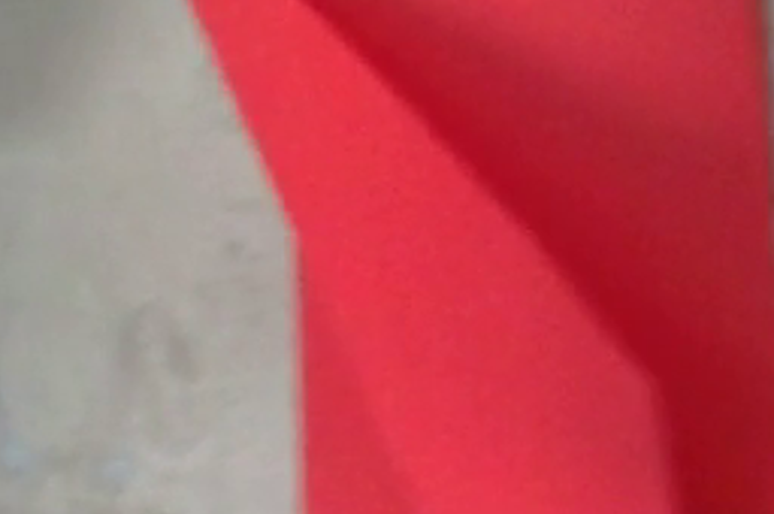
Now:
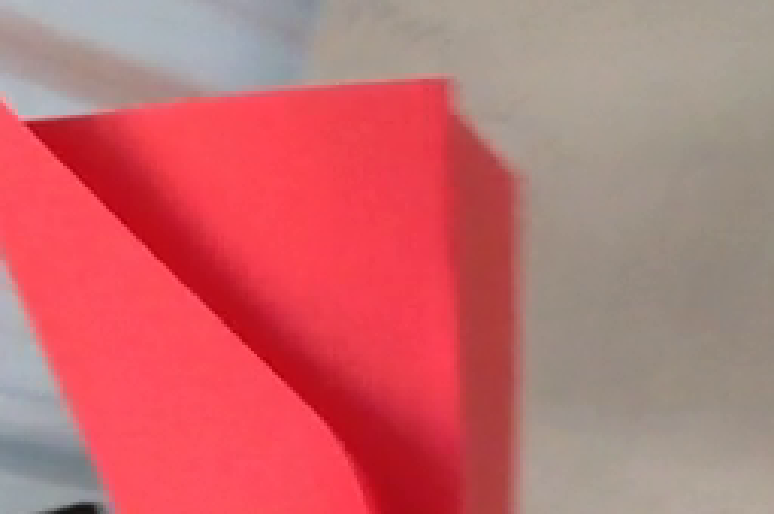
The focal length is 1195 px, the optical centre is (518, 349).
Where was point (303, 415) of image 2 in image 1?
moved
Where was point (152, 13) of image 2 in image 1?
out of view
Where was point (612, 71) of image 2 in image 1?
out of view
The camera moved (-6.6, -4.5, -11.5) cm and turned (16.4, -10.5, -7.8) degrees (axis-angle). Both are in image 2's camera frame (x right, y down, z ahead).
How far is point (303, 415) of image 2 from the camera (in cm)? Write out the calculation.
Match in image 1: it moved, so can't triangulate
Estimated depth ≈ 15.9 cm
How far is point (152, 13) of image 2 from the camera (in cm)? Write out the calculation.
Match in image 1: out of view, so can't triangulate
Estimated depth ≈ 69.9 cm
